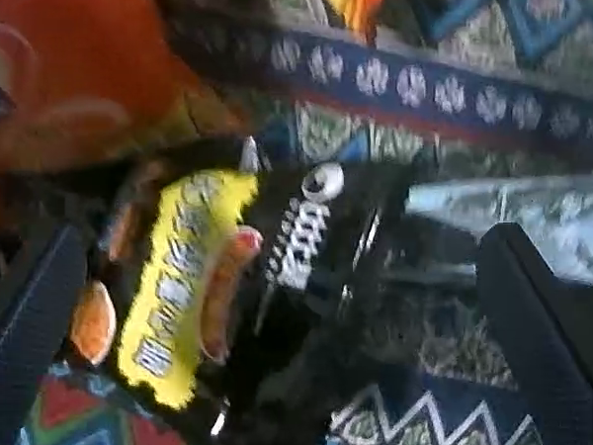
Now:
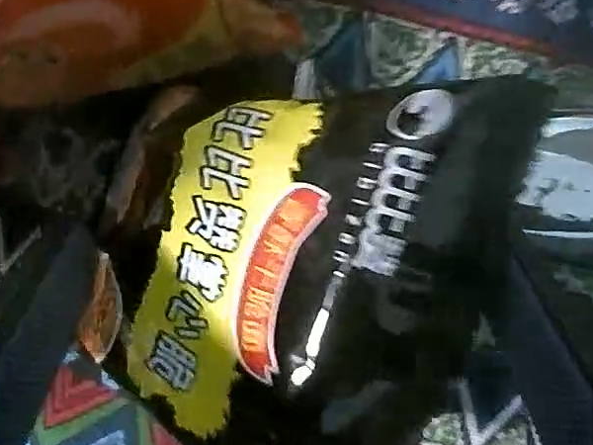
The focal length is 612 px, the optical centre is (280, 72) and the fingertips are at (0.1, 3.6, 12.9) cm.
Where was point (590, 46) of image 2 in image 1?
[475, 127]
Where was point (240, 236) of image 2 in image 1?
[202, 265]
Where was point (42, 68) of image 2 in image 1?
[52, 144]
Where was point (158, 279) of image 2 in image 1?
[142, 297]
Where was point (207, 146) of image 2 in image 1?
[177, 202]
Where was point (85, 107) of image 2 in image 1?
[76, 173]
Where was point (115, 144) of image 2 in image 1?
[101, 202]
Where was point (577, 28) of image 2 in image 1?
[464, 113]
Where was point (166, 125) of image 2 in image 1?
[146, 187]
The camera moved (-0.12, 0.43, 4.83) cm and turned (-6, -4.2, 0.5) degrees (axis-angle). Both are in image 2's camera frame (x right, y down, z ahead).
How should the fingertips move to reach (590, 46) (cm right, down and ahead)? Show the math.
Match in image 1: (475, 127)
Lens distortion: too large to triangulate
Estimated depth ≈ 14.7 cm
Right of the camera ≈ 8.2 cm
Down from the camera ≈ -0.7 cm
From the fingertips = (right, down, depth) - fingertips = (8.2, -0.7, 14.7) - (0.1, 3.6, 12.9) = (8.1, -4.3, 1.8) cm
Is that point where the fingertips would close? no
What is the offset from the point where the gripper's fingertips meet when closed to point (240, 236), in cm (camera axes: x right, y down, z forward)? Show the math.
Match in image 1: (202, 265)
Lens distortion: too large to triangulate
Estimated depth ≈ 10.1 cm
Right of the camera = (x - centre x) · depth / focal length = (240 - 280) · 10.1 / 612 = -0.7 cm
Down from the camera = (y - centre y) · depth / focal length = (236 - 72) · 10.1 / 612 = 2.7 cm
From the fingertips = (right, down, depth) - fingertips = (-0.7, 2.7, 10.1) - (0.1, 3.6, 12.9) = (-0.8, -0.9, -2.8) cm
Is that point where the fingertips would close? maybe
